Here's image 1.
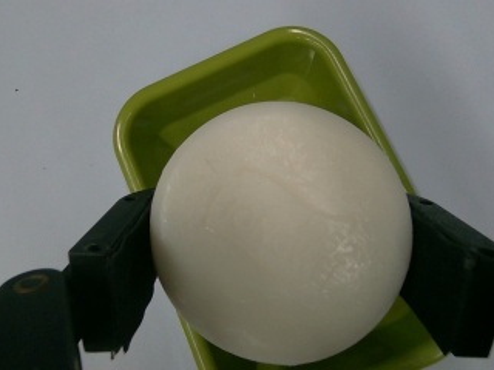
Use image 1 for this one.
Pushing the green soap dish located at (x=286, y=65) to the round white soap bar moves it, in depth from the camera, closer
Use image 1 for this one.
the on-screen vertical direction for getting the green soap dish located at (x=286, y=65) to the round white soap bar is down
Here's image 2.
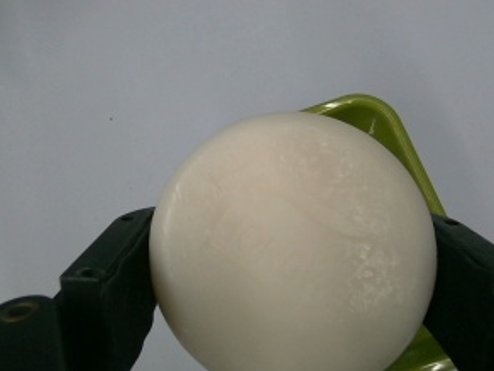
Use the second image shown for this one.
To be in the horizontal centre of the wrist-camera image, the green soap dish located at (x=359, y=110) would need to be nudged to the left.
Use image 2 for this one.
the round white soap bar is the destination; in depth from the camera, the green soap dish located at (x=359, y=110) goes closer
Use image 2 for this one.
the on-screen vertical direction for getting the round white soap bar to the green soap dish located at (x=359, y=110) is up
